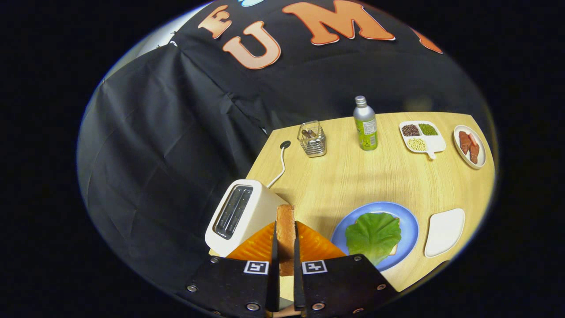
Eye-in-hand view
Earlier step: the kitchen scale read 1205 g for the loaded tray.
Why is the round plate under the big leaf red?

The plate under the leaf is actually blue, not red.

Distance, the toaster at pixel (240, 214) to the leafy greens at pixel (373, 235)? [centimeters] Return JSON.

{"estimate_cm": 28.8}

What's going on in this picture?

A gripper with orange fingers holds a brown piece over a wooden table set with a toaster, a leaf on a plate, a spray-type bottle and small dishes of food.

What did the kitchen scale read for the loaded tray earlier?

1205 g

Does the toaster at pixel (240, 214) appear closer to the camera than the surface at (237, 122) in this picture? Return JSON.

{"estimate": true}

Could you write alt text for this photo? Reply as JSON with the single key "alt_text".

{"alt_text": "Fisheye view from a gripper over a wooden table with food dishes and a kitchen appliance, against a black cloth backdrop with orange letters."}

Is the distance from the camera to the leafy greens at pixel (373, 235) greater than the distance to the table at pixel (353, 181)? Return JSON.

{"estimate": false}

How far apart, point to point, are the table at pixel (353, 181) and the surface at (235, 86)? [centimeters] Return JSON.

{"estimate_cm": 93.2}

